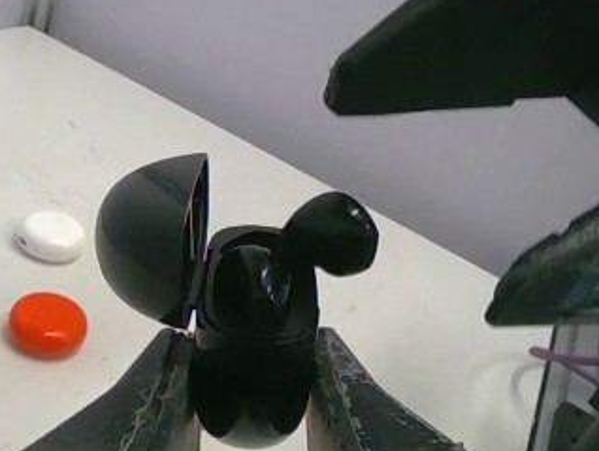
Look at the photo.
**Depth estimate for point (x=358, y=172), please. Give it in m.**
0.845 metres

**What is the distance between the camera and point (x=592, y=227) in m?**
0.125 metres

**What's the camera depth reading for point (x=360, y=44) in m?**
0.160 metres

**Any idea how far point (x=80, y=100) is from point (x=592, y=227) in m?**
0.723 metres

